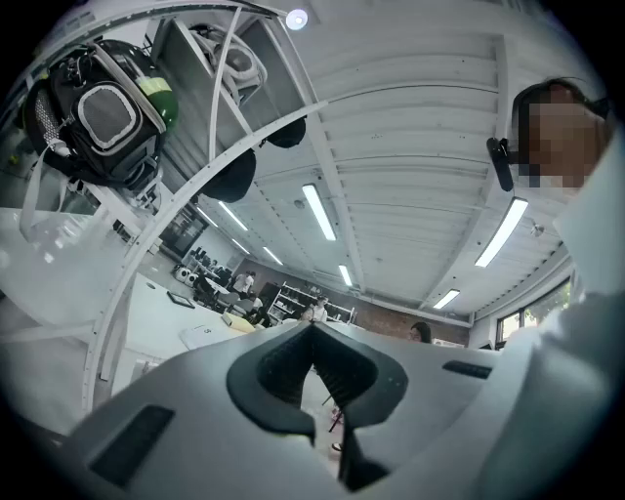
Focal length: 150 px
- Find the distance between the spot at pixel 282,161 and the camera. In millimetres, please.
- That's 2173 mm.
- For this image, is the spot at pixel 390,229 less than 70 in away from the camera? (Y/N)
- N
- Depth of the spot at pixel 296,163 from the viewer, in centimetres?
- Roughly 210.4 cm.
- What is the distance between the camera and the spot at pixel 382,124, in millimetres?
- Estimated at 1161 mm.
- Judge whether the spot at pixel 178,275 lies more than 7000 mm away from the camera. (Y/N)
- N
